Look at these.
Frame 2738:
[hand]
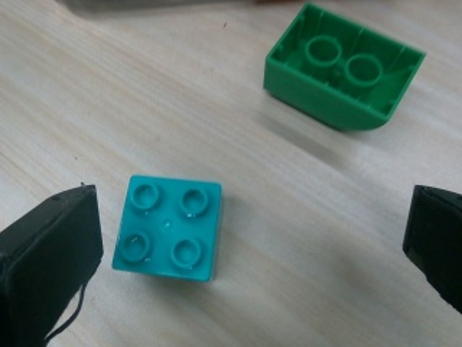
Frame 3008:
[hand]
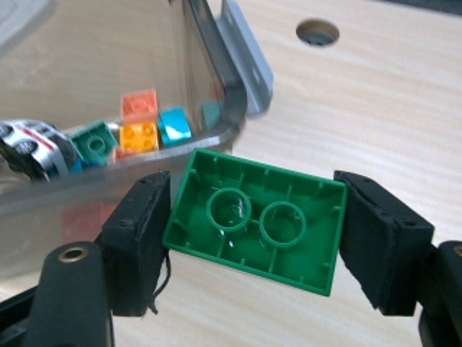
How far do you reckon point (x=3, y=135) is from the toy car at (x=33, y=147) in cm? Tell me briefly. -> Around 2.6 centimeters, point to point.
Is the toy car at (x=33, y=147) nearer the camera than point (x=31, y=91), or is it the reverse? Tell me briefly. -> I'd say the toy car at (x=33, y=147).
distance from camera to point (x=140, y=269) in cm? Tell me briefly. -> Point (x=140, y=269) sits about 7.1 centimeters away.
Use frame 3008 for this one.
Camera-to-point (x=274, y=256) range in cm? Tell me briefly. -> Around 8.3 centimeters.
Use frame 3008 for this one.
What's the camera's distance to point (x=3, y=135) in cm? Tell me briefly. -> Maybe 23.4 centimeters.
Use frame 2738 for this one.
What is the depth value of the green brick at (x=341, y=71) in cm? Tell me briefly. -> The depth is 11.8 centimeters.
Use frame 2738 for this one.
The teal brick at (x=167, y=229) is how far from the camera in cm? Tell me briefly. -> 10.1 centimeters from the camera.
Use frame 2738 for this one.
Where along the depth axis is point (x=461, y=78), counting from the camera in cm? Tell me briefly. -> 13.6 centimeters.
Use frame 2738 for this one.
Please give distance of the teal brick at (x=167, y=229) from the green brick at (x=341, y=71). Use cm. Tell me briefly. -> 8.5 centimeters or so.
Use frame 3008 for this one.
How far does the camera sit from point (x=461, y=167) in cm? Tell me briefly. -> Roughly 27.4 centimeters.
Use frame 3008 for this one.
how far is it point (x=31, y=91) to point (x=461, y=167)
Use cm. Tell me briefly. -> It's about 41.8 centimeters.
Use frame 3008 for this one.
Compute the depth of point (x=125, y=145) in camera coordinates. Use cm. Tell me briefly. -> Depth: 25.7 centimeters.
